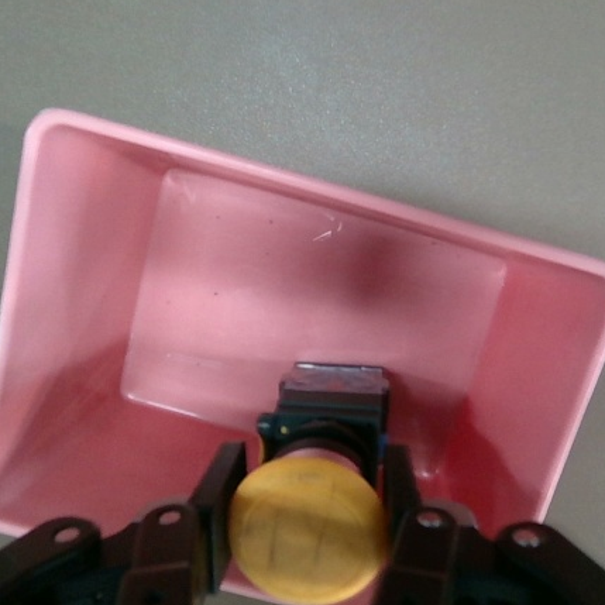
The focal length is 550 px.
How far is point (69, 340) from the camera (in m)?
0.158
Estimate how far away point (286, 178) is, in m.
0.127
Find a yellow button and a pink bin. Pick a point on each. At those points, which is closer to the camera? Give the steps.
Yellow button: at (308, 530), depth ≈ 12.5 cm
Pink bin: at (178, 270), depth ≈ 19.6 cm
Compare the depths: 12.5 < 19.6
Closer: yellow button
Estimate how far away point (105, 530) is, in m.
0.149
